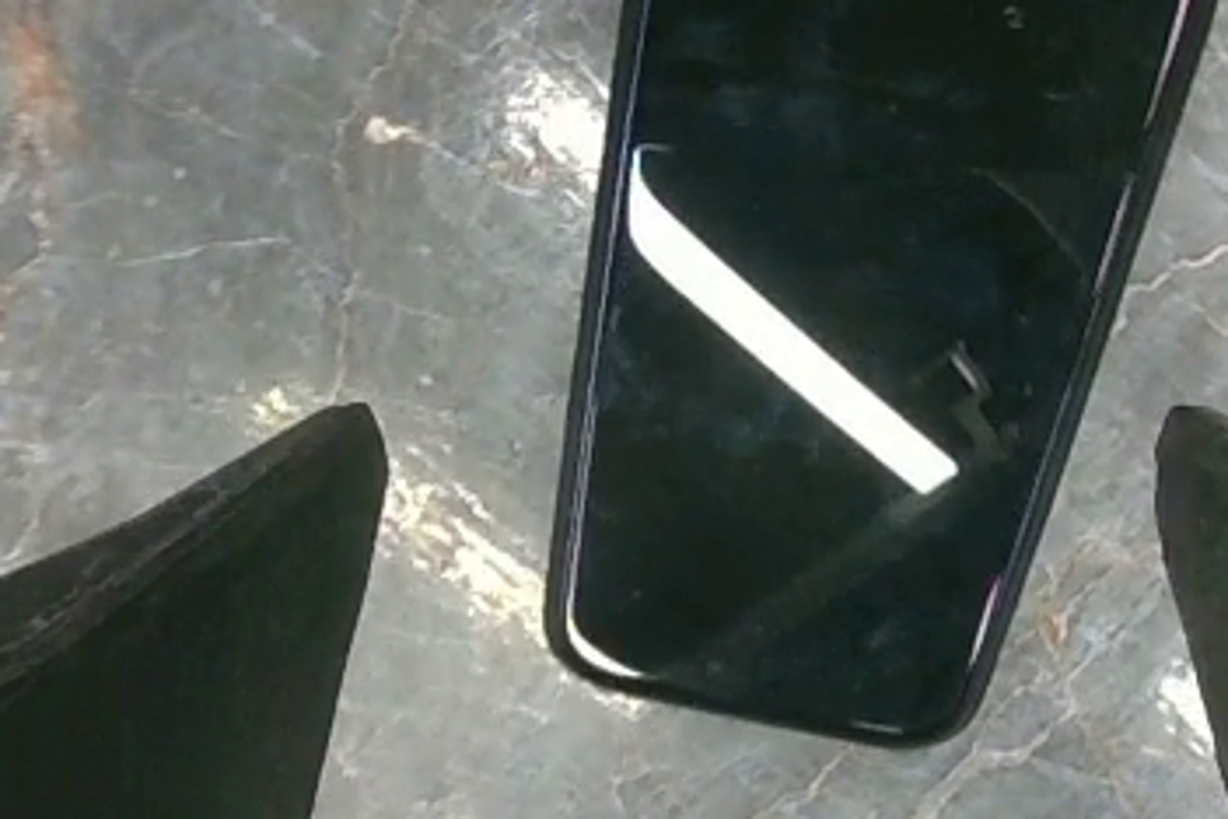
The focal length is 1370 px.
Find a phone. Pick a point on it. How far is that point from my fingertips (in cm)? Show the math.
Where the fingertips would meet: pixel (767, 432), depth ≈ 14.9 cm
Phone: pixel (911, 36), depth ≈ 18.1 cm
Ahead = object depth − fingertip depth = 18.1 − 14.9 = 3.2 cm
Right of the fingertips ≈ 1.9 cm
Down from the fingertips ≈ -4.8 cm
Total distance = √(ahead² + right² + down²) = √(3.2² + 1.9² + (-4.8)²) = 6.1 cm
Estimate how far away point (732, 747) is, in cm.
25.4
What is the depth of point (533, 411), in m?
0.226
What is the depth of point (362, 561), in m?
0.144
